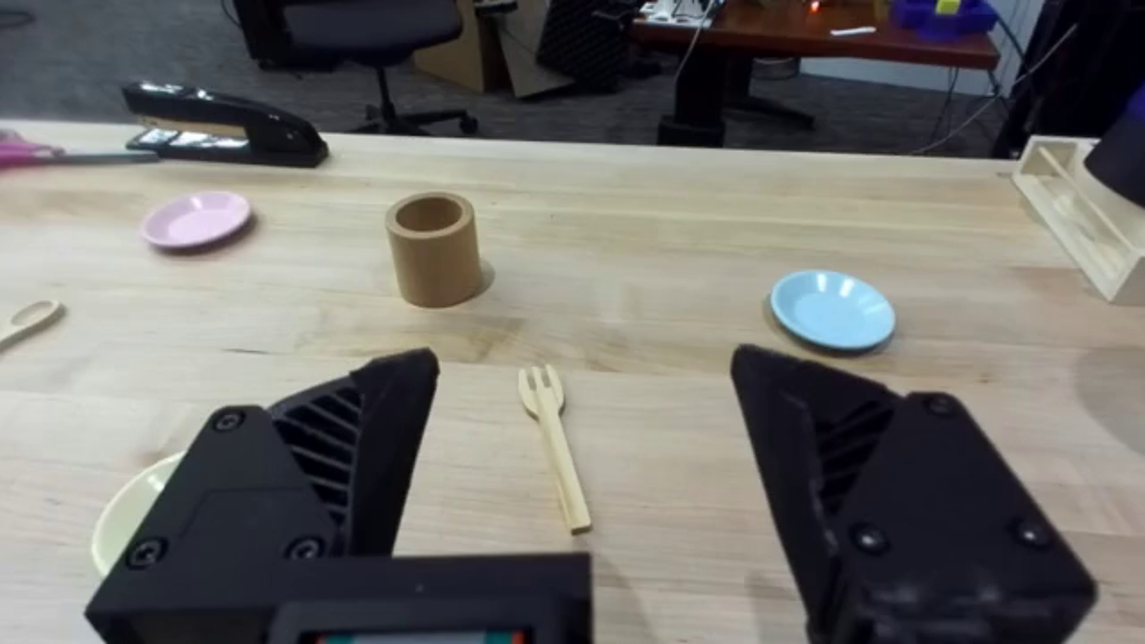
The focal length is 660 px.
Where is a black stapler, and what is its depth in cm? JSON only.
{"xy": [208, 126], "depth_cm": 59.4}
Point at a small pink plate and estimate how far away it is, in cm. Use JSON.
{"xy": [197, 217], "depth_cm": 52.6}
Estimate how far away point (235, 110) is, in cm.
58.4
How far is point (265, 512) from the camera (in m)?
0.12
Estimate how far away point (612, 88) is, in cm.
296.4
